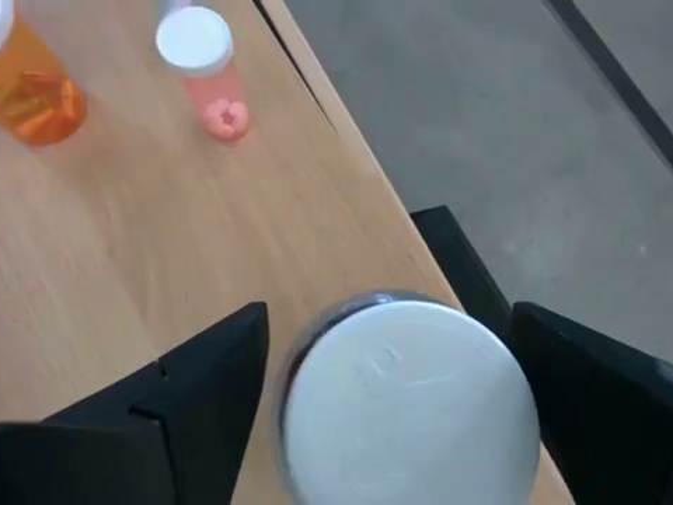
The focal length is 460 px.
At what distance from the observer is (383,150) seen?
4.086ft

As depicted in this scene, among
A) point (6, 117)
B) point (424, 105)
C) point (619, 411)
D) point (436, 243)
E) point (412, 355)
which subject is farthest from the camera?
point (424, 105)

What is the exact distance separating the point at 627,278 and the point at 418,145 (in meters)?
0.676

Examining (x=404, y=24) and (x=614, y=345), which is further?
(x=404, y=24)

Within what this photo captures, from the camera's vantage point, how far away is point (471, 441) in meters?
0.085

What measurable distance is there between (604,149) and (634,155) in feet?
0.304

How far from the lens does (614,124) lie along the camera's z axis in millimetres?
1300

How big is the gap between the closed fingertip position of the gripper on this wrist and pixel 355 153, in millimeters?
134

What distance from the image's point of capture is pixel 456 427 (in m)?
0.085

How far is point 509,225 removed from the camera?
1.214 m

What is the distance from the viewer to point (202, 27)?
167 mm

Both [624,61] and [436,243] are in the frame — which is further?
[624,61]

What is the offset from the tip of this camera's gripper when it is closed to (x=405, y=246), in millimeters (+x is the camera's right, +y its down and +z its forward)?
(17, -20, 105)

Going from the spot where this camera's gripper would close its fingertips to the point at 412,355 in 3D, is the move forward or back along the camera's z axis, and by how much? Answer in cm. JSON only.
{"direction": "back", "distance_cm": 2.1}

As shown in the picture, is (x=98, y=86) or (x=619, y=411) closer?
(x=619, y=411)

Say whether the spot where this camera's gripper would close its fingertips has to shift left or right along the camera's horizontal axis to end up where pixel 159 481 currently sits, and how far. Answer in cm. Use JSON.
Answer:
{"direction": "left", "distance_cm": 3.8}

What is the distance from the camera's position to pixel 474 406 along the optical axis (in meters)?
0.086

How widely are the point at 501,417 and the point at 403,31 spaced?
1443 millimetres

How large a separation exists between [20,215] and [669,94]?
1.709 m

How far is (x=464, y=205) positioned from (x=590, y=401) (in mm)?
1197

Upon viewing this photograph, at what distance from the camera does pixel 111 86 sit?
22.8 cm

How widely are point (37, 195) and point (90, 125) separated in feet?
0.134

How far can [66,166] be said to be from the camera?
0.218 metres

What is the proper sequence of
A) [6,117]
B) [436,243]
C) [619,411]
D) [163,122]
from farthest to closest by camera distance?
[436,243], [163,122], [6,117], [619,411]

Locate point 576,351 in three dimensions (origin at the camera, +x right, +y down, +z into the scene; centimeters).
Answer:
(4.2, 1.7, 7.7)

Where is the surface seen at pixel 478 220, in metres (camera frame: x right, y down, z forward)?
(0.385, -0.086, 1.213)

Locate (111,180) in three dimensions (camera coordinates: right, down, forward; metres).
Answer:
(-0.105, -0.034, 0.217)
